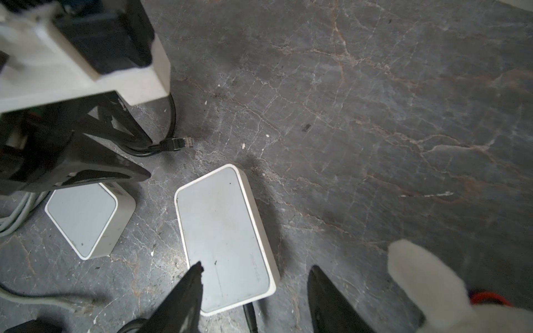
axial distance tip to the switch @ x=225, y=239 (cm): 5.2
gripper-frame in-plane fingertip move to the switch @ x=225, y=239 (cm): left by 2.4, down by 3.3
